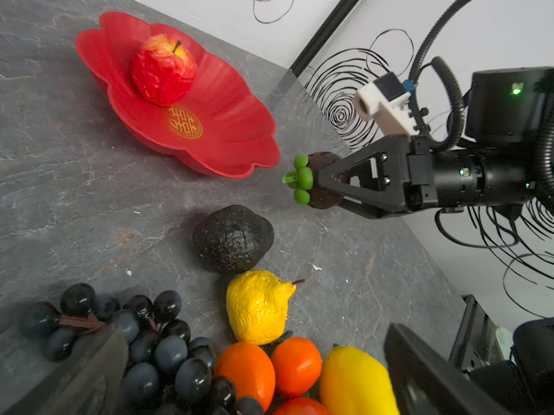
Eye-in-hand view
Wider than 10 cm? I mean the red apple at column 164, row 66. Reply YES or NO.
NO.

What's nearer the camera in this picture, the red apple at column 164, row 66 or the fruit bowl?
The red apple, I think.

